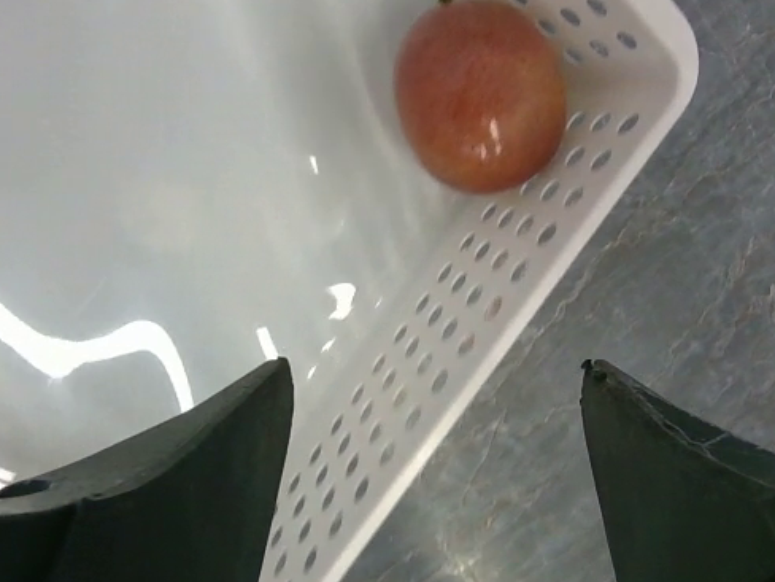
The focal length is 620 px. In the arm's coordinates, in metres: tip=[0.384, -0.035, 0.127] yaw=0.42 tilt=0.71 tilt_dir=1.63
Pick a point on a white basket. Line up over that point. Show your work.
White basket: at (624, 40)
Spot straight below the gripper: (355, 276)
Gap right in the image ≈ 0.075 m
Gap up in the image ≈ 0.085 m
Image right, in the arm's axes = (cos(yaw), sin(yaw)) = (cos(0.42), sin(0.42)) = (0.913, 0.408)
Image up, in the arm's axes = (-sin(yaw), cos(yaw)) = (-0.408, 0.913)
Move = gap right * image right + gap up * image up = 0.075 * (0.913, 0.408) + 0.085 * (-0.408, 0.913) = (0.034, 0.108) m
Goal = tip + move = (0.384, -0.035) + (0.034, 0.108) = (0.418, 0.073) m
Length of the move = sqrt(0.034^2 + 0.108^2) = 0.113 m
Lined up to begin with (within 0.02 m)? 0.113 >= 0.02, so no
